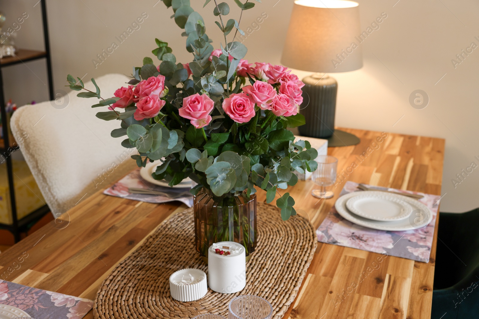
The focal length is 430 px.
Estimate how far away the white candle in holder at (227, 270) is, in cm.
85.8
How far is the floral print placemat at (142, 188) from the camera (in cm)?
133.3
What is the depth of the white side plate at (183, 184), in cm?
135.7
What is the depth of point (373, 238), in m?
1.080
